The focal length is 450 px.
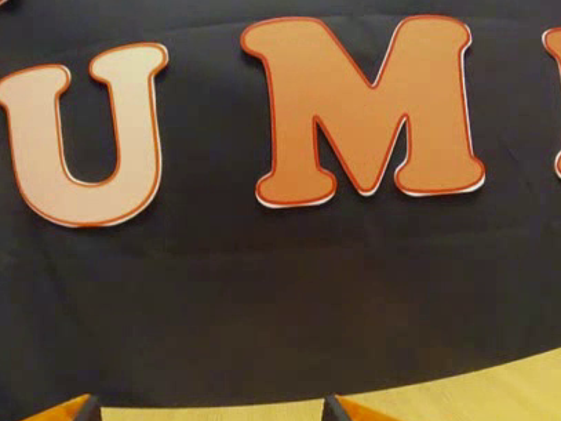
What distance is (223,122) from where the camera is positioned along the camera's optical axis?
2.124 ft

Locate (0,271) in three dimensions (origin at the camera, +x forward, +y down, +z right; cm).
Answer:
(63.9, 12.0, -47.5)

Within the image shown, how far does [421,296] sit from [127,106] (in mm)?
591

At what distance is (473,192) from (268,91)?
37.9 centimetres

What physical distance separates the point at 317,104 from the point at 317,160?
0.10 m

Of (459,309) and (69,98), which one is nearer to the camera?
(69,98)

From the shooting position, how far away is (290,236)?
2.240 feet

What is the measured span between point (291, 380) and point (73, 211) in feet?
1.62

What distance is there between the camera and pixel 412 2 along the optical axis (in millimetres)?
635

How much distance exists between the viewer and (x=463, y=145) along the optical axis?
659mm

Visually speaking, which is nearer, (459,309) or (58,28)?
(58,28)

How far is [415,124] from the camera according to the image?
2.137ft

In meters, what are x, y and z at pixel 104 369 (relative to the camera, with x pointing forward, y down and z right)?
(0.694, 0.325, -0.305)

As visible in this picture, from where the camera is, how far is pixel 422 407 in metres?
0.65

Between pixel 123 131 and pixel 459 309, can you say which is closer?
pixel 123 131

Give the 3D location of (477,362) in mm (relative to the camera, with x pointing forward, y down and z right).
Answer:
(740, 321, 387)

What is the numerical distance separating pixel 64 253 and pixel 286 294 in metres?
0.38

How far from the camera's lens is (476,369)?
74.2 centimetres

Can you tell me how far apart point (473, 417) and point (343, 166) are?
1.645ft

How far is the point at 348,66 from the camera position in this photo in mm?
633

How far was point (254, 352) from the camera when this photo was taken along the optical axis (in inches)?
28.02
